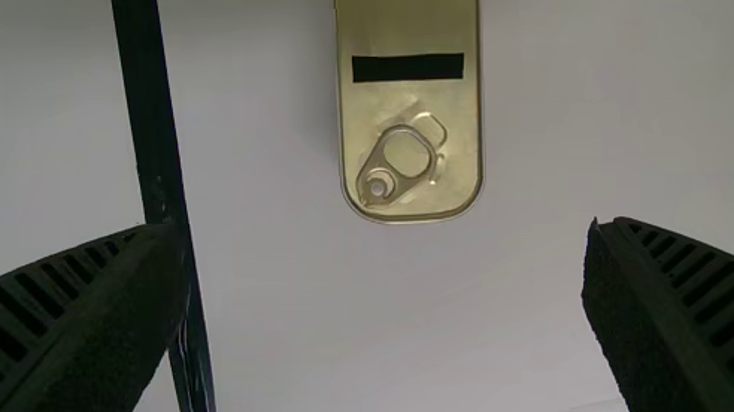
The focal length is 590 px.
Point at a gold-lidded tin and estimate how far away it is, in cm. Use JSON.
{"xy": [409, 117], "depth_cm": 22.8}
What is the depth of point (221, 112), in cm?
25.9
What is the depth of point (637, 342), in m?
0.090
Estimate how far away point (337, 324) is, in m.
0.278
